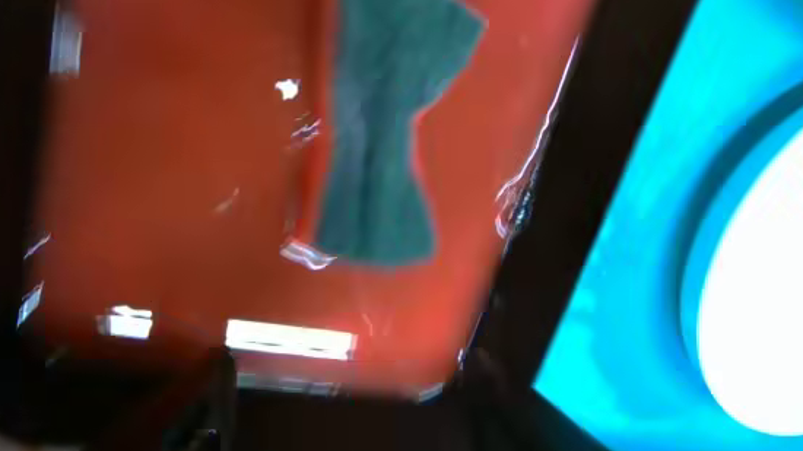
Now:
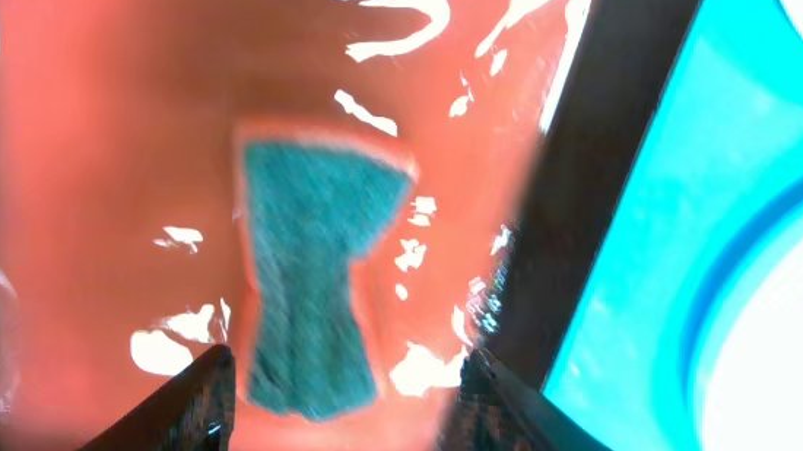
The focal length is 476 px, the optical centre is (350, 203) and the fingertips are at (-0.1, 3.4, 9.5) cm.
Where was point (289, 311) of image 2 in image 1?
[367, 148]
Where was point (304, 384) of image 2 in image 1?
[375, 226]
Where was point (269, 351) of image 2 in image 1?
[342, 192]
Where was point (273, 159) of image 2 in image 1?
out of view
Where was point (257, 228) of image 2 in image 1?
[343, 62]
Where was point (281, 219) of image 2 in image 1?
[369, 50]
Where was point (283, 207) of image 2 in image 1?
[373, 37]
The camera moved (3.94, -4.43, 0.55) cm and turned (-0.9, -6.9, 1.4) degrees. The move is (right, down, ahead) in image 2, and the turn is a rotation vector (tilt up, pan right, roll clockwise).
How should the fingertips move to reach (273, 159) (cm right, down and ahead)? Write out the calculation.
Same point in image 1: out of view, so can't triangulate
Estimated depth ~ 12.6 cm
Right of the camera = (x - centre x) * depth / focal length = (273 - 350) * 12.6 / 476 = -2.0 cm
Down from the camera = (y - centre y) * depth / focal length = (159 - 203) * 12.6 / 476 = -1.2 cm
Offset = (right, down, depth) - fingertips = (-2.0, -1.2, 12.6) - (-0.1, 3.4, 9.5) = (-1.9, -4.6, 3.1) cm
Would the fingertips close on that exact spot? no
